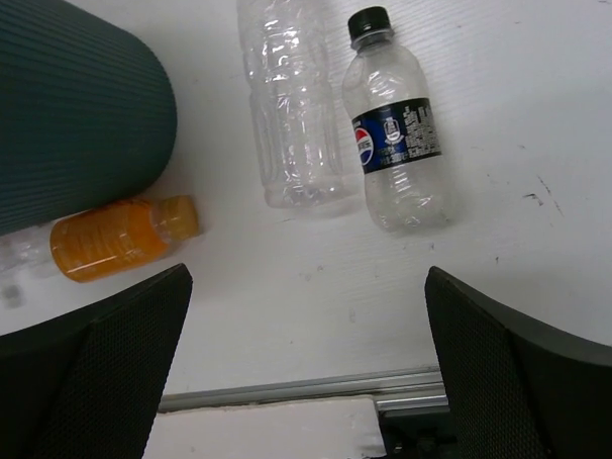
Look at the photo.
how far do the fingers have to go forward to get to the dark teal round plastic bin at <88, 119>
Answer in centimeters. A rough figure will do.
Around 14 cm.

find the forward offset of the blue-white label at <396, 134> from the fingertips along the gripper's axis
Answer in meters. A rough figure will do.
Around 0.13 m.

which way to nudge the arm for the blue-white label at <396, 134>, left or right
Right.

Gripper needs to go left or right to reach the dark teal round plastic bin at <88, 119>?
Left.

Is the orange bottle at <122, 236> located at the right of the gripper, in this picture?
No.

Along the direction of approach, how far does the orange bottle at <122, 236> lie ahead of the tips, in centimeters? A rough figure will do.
Around 12 cm.

